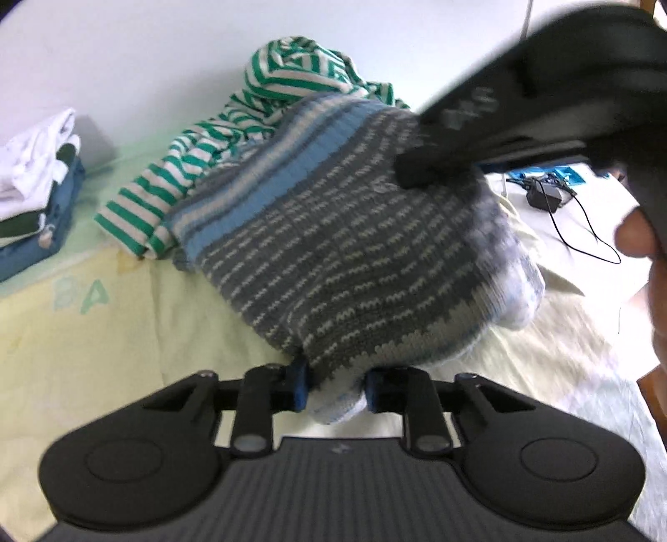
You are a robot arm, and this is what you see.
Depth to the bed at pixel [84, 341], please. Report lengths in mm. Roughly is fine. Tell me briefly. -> It's roughly 182 mm from the lens.
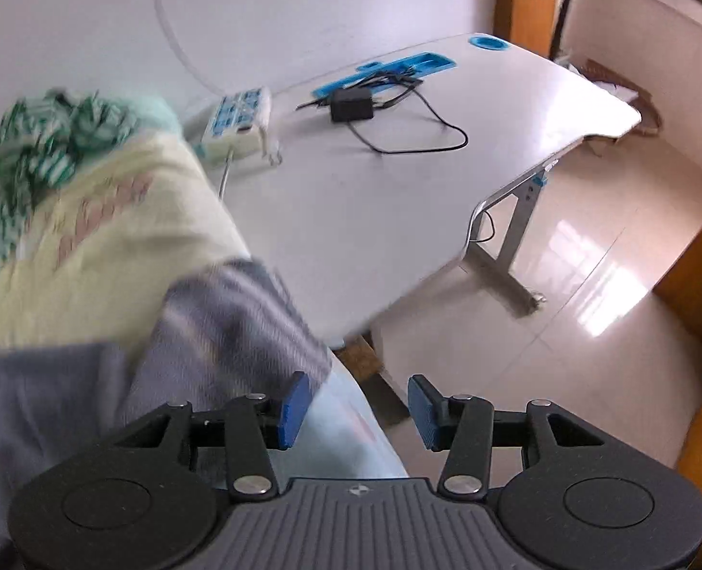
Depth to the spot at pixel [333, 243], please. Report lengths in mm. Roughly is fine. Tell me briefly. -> It's roughly 390 mm from the lens.
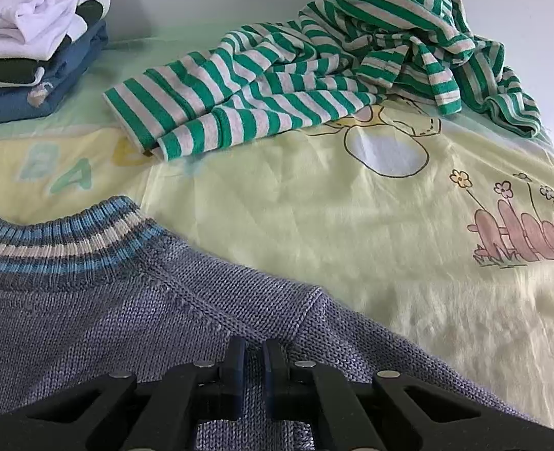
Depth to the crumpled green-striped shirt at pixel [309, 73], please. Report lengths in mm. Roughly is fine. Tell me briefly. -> It's roughly 321 mm from the lens.
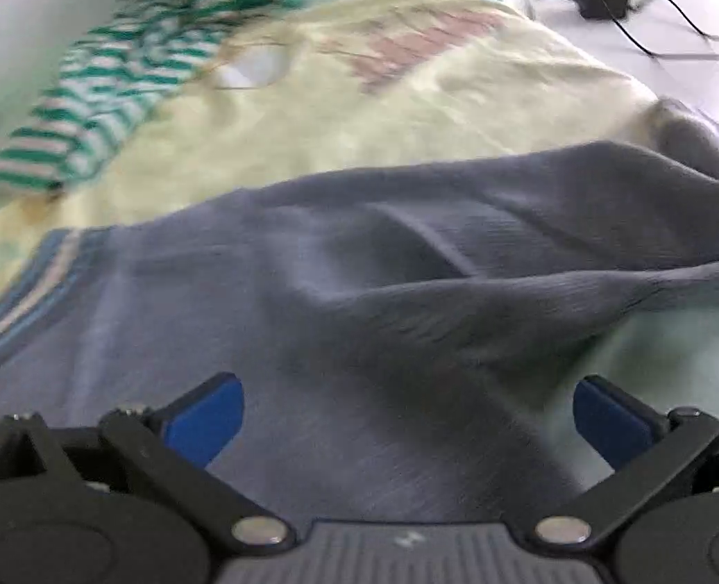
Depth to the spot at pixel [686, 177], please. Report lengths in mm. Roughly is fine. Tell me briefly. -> It's roughly 198 mm from the lens.
